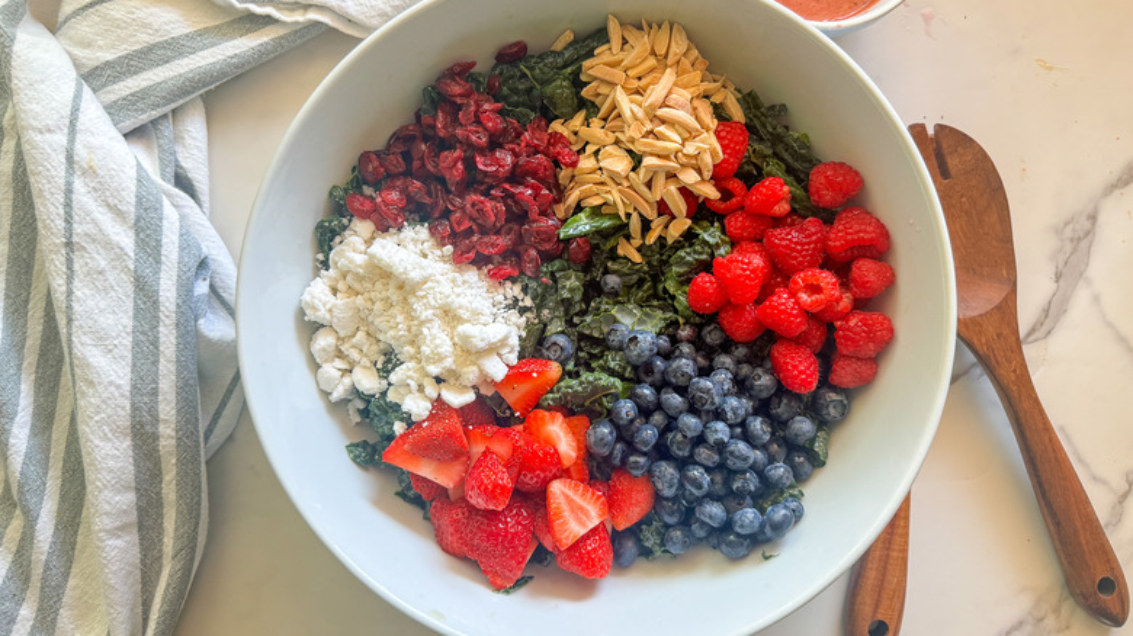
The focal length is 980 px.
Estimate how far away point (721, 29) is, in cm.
48.2
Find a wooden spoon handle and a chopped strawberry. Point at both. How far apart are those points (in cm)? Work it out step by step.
Wooden spoon handle: at (1053, 482), depth ≈ 51.6 cm
Chopped strawberry: at (426, 463), depth ≈ 47.0 cm
Offset across the image ≈ 32.4 cm
Depth offset = 51.6 - 47.0 = 4.6 cm
Straight-line distance = sqrt(offset across the image^2 + depth offset^2) = sqrt(32.4^2 + 4.6^2) = 32.7 cm
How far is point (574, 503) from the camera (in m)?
0.464
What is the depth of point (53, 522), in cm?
48.5
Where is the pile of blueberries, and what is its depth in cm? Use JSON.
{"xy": [709, 439], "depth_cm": 46.2}
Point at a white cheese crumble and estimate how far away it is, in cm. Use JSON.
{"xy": [408, 321], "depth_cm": 47.0}
